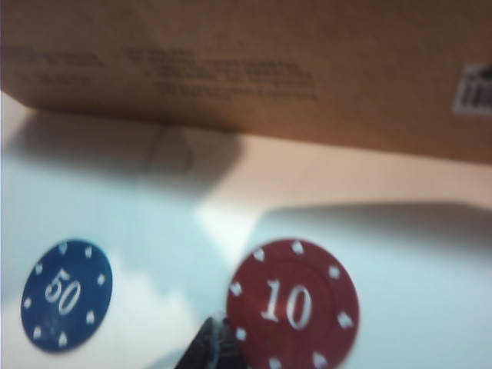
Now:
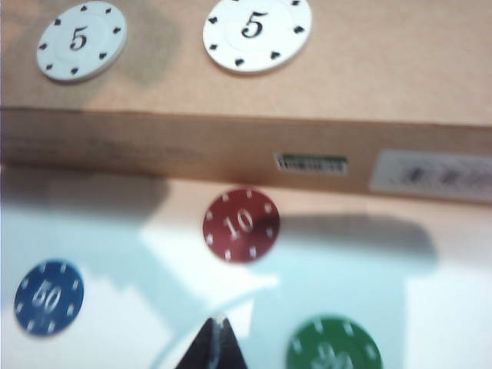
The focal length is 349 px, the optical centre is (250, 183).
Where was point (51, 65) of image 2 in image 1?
out of view
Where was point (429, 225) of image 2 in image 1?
out of view
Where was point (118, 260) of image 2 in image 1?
[163, 246]
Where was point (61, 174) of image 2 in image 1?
[97, 122]
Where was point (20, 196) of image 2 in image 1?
[46, 148]
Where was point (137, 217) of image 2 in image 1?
[192, 187]
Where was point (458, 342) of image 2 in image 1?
out of view
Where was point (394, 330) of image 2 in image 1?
out of view
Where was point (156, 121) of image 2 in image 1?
out of view
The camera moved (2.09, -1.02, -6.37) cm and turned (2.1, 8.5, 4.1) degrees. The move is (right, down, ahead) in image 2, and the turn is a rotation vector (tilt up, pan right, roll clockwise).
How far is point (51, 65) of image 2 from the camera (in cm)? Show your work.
Same point in image 1: out of view, so can't triangulate
Estimated depth ≈ 13.6 cm
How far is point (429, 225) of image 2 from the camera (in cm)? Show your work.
Same point in image 1: out of view, so can't triangulate
Estimated depth ≈ 15.6 cm
